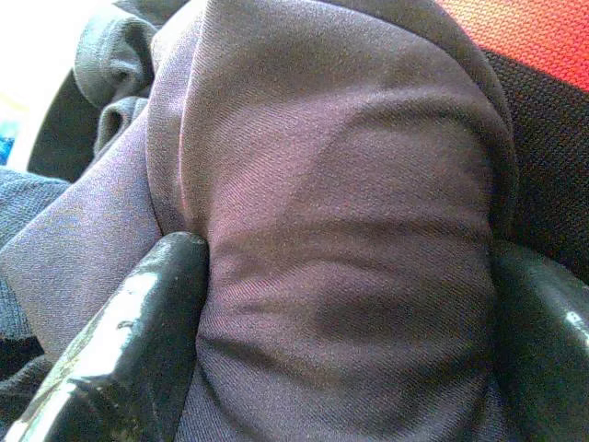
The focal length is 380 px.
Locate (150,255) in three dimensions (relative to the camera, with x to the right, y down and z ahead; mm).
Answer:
(-33, 8, 83)

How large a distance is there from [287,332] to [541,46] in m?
0.079

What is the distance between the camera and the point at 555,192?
0.088 metres

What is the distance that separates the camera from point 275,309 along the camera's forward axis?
0.232ft

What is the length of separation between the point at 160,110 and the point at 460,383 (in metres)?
0.093

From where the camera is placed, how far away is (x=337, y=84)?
0.074 meters

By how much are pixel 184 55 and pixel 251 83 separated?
2.8 centimetres

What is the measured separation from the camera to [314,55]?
0.074 metres

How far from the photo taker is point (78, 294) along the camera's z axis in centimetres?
9.0

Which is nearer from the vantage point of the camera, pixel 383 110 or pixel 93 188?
pixel 383 110

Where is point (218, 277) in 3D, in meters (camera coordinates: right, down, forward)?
(-0.017, 0.013, 0.082)

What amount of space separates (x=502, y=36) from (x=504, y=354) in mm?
68

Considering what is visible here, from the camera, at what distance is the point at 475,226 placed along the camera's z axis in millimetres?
74

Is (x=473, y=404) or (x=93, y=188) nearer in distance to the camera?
(x=473, y=404)

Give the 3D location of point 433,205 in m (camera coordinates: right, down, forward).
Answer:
(0.025, -0.003, 0.069)

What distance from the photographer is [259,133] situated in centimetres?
7.9

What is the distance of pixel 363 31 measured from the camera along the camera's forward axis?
0.073 metres

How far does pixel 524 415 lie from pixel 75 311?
0.099 m

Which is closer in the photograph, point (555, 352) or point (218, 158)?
point (555, 352)

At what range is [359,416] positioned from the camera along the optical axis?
0.209 ft

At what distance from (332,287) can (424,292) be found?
0.67 inches
